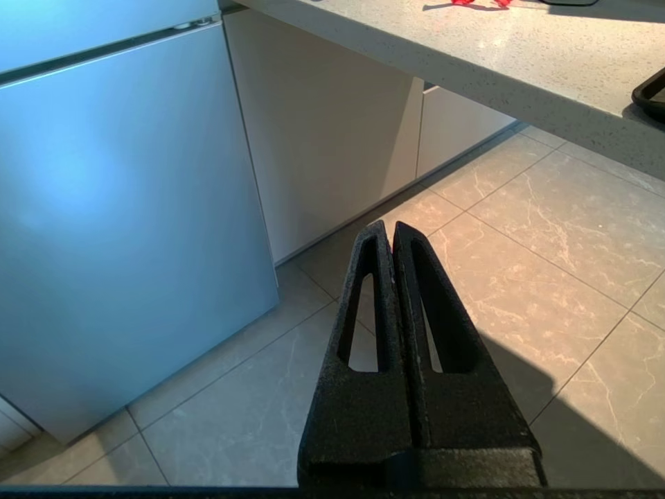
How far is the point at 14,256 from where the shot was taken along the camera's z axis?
2.463 feet

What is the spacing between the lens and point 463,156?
1.750 metres

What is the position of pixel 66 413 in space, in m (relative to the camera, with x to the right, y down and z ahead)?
(-0.566, 0.349, 0.994)

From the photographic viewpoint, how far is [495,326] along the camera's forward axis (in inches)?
47.49

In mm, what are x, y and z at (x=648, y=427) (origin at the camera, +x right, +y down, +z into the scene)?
(725, 407, 1005)

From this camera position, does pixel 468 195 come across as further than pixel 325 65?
Yes

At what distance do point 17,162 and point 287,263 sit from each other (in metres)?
0.813

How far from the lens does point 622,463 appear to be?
955 mm

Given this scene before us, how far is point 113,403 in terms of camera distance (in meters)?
1.066

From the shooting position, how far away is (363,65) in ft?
3.614

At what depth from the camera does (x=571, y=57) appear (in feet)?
1.535

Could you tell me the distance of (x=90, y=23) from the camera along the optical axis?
65.2 centimetres

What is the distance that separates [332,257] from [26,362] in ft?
2.658

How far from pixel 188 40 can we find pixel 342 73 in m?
0.428

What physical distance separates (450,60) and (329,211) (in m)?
0.851

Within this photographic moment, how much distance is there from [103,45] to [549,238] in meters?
1.296

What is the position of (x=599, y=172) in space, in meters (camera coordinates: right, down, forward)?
(0.993, -0.289, 1.640)

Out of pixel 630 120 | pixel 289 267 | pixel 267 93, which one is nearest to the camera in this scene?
pixel 630 120

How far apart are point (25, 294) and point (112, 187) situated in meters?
0.234

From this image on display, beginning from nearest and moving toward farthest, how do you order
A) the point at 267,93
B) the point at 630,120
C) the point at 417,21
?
1. the point at 630,120
2. the point at 417,21
3. the point at 267,93

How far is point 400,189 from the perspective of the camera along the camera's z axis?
150.3 cm

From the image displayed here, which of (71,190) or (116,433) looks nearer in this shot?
(71,190)
